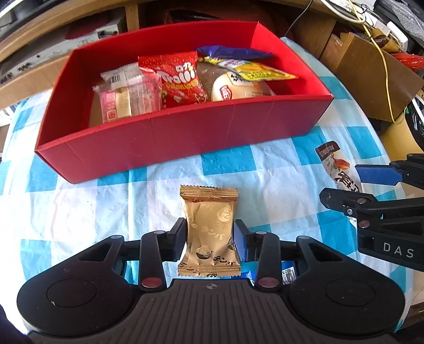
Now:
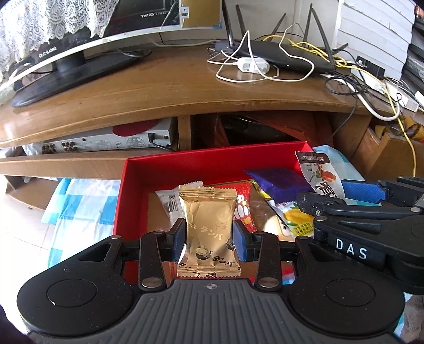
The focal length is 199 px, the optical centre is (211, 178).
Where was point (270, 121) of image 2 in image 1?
[223, 14]
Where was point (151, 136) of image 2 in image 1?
[101, 34]
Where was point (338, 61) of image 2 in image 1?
out of view
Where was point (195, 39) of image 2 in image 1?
out of view
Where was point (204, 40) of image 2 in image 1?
out of view
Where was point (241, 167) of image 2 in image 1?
[190, 45]
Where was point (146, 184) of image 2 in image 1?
[93, 74]
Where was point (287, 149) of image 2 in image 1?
[238, 28]
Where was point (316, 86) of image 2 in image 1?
out of view
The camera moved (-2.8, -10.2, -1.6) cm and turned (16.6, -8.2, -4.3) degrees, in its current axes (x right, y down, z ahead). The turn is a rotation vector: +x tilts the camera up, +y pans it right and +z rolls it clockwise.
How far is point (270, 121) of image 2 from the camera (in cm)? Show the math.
Same point in image 1: (223, 14)
Lens distortion: too large to triangulate
Estimated depth ≈ 36.5 cm
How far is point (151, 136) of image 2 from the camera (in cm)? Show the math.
Same point in image 1: (101, 34)
Lens distortion: too large to triangulate
Estimated depth ≈ 32.0 cm
